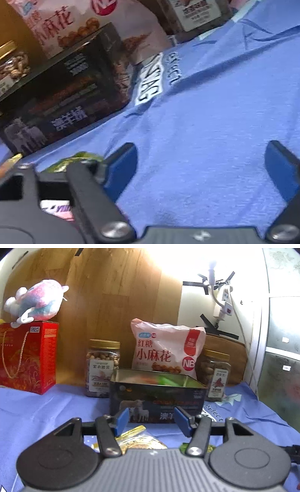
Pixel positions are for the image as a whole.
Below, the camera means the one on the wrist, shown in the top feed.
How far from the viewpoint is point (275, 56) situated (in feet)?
0.746

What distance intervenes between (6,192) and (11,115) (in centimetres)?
30.1

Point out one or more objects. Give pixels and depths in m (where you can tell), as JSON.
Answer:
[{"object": "tin", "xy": [62, 98], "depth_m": 0.332}, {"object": "green packet", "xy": [60, 165]}]

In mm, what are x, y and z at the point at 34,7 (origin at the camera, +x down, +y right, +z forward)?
(-180, -199, 424)

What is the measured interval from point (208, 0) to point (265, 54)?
0.171 metres

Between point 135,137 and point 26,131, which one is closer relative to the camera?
point 135,137

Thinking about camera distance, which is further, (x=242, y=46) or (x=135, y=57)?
(x=135, y=57)

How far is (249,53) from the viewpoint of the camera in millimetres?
247

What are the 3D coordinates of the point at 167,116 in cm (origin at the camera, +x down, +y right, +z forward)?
(-0.5, 1.5, 24.0)

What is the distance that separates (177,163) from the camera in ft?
0.634

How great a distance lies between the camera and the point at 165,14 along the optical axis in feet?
1.307

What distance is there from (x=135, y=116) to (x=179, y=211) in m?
0.130

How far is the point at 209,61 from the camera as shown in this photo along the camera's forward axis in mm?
264

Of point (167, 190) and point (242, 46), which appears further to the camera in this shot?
point (242, 46)

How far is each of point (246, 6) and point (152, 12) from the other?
5.75 inches

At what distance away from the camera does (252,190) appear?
0.142 meters

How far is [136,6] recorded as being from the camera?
1.338 ft

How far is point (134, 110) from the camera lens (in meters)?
0.275
